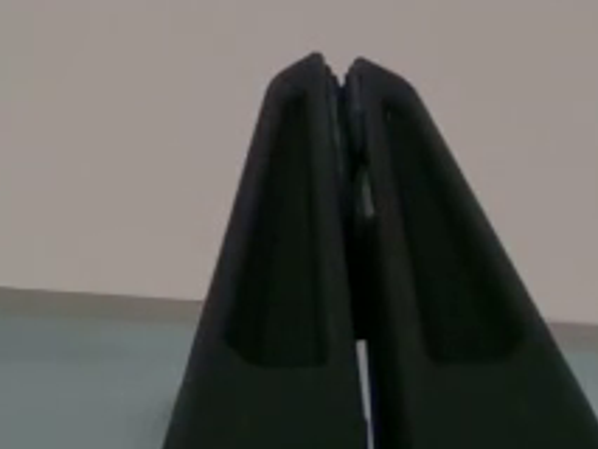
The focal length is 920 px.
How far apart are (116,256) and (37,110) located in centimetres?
11.0

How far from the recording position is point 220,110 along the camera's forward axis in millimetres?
469

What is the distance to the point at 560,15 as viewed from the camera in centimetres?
53.0

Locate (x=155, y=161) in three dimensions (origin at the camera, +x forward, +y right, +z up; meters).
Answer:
(0.445, -0.071, 0.031)

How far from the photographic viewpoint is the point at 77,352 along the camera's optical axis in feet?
1.45

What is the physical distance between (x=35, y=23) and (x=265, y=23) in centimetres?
13.4

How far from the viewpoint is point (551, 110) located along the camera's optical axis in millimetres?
475

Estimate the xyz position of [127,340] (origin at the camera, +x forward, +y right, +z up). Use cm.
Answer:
(43.5, -8.1, -5.4)

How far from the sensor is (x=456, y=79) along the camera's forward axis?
48.9 centimetres

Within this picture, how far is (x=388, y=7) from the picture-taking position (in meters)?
0.53

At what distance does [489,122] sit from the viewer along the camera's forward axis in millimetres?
467

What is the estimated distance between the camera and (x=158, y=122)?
1.518 ft

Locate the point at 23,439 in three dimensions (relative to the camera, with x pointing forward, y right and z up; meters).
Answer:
(0.518, -0.153, -0.118)

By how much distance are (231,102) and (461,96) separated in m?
0.12

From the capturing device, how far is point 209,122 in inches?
18.21
